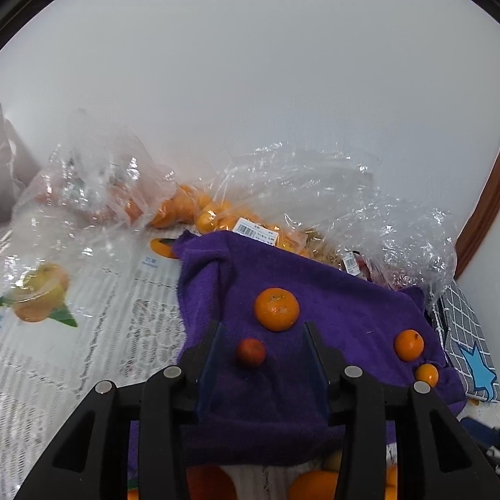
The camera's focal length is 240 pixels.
Input: Would a gripper entering from the right border of the photo reach the smooth orange at pixel x=426, y=375 sooner than one entering from the left border?
Output: Yes.
Input: Where should a robot be, left or right of the smooth orange at pixel x=426, y=375, to push it away from the side edge of the picture it's nearest?
Output: Right.
Input: Cutting the print down the middle and keeping only the left piece, would you still have most of the purple towel at pixel x=343, y=307?
Output: No.
